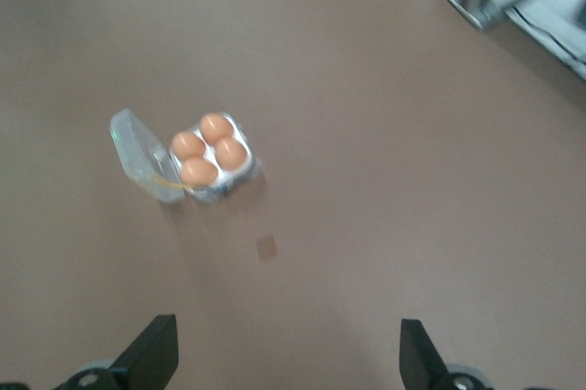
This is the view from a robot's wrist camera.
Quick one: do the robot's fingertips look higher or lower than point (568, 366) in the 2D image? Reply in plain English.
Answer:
In the 2D image, the robot's fingertips appear higher than point (568, 366).
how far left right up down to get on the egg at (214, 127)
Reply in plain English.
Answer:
I'd say 12.0 centimeters left and 10.0 centimeters up.
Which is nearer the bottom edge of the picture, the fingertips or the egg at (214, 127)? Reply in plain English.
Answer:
The fingertips are closer to the bottom edge than the egg at (214, 127).
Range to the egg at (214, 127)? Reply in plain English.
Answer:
50.0 centimeters from the camera.
